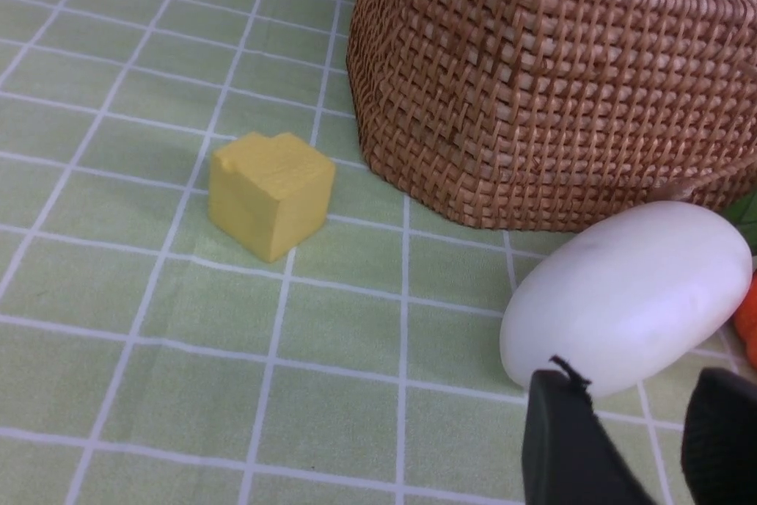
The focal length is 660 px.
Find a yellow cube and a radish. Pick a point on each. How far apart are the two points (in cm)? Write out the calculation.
Yellow cube: at (270, 172), depth: about 25.0 cm
Radish: at (638, 289), depth: about 22.8 cm
Offset across the image: about 13.7 cm
Depth offset = 25.0 - 22.8 = 2.2 cm
Distance = sqrt(offset across the image^2 + depth offset^2) = sqrt(13.7^2 + 2.2^2) = 13.9 cm
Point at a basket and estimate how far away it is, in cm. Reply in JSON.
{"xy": [569, 98], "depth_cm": 26.0}
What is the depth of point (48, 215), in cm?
26.0
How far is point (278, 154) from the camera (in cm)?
25.8
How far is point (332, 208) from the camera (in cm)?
29.8
